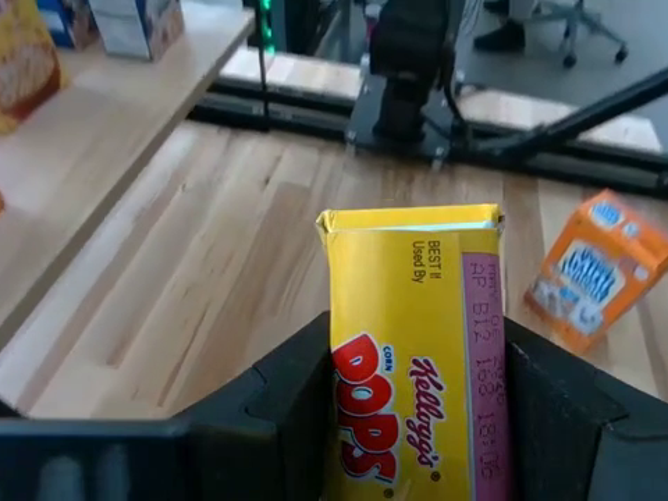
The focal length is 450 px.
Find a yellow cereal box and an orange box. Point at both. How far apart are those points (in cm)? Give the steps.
Yellow cereal box: pixel (419, 446), depth ≈ 7.7 cm
Orange box: pixel (614, 252), depth ≈ 33.1 cm
Difference in the image plane ≈ 17.3 cm
Depth difference = 33.1 - 7.7 = 25.4 cm
Straight-line distance = √(difference in the image plane² + depth difference²) = √(17.3² + 25.4²) = 30.7 cm
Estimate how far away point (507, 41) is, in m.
2.575
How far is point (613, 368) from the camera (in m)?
0.398
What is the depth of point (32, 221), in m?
0.256
